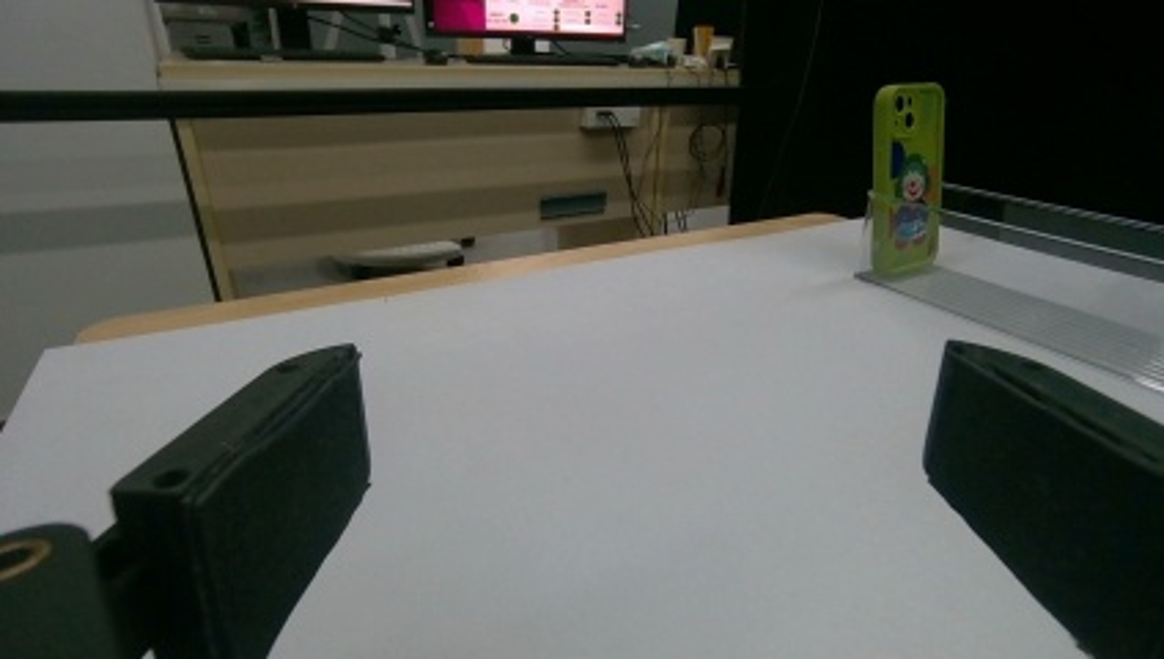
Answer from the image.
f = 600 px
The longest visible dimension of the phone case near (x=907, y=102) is 14.8 cm.
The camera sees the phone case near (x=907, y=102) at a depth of 46.2 cm.
